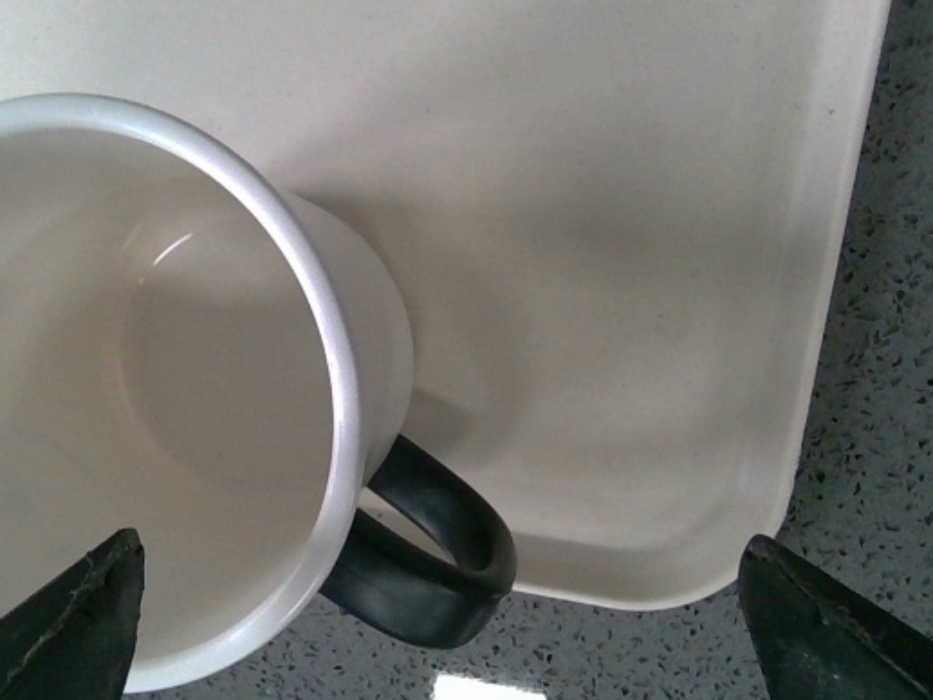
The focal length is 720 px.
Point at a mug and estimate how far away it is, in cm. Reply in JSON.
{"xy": [248, 392], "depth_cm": 19.7}
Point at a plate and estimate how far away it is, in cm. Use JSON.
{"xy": [589, 150], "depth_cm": 17.4}
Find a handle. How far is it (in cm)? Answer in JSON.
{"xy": [421, 599], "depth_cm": 12.0}
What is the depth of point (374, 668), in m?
0.202
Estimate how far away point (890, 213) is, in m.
0.166
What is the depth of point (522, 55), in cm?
17.5
